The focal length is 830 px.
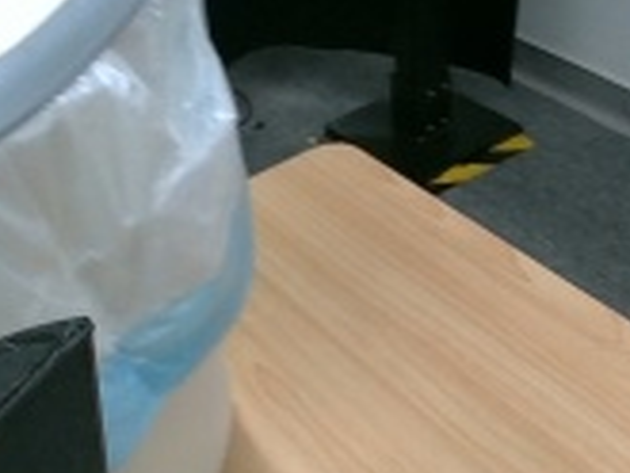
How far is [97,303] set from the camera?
260 mm

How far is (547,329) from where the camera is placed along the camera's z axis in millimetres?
471

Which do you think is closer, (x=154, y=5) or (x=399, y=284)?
(x=154, y=5)

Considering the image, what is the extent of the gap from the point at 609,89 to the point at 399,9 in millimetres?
477

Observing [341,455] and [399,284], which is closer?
[341,455]

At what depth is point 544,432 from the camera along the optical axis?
413mm

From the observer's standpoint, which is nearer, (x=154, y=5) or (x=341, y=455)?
(x=154, y=5)

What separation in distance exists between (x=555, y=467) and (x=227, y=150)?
23.5 centimetres

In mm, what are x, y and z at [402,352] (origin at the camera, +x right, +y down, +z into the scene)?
(51, 67, 469)

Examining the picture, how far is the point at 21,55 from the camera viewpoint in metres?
0.229

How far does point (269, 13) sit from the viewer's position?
1745 millimetres

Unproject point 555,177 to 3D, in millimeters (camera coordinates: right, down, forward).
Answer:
(466, -114, 1580)

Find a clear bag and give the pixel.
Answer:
(40, 284)

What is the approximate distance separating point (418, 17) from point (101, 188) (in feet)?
4.552

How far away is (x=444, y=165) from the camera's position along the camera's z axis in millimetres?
1642

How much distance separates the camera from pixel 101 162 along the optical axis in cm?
23.9

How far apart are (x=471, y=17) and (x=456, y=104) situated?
274 mm

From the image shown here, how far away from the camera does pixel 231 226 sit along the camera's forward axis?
28.6 cm
